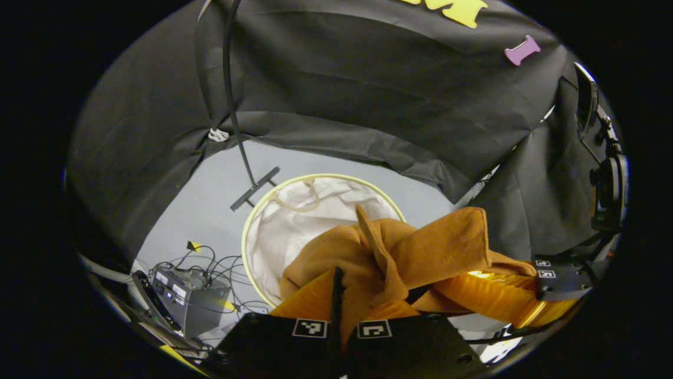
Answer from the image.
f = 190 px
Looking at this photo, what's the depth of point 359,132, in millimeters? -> It's about 902 millimeters away.
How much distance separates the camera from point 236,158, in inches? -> Depth: 35.2 inches.
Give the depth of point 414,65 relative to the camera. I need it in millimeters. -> It's 534 millimeters away.
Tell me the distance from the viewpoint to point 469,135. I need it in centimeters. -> Estimated at 74.6 centimeters.
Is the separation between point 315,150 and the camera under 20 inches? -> No.
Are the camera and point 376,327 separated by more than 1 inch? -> Yes.
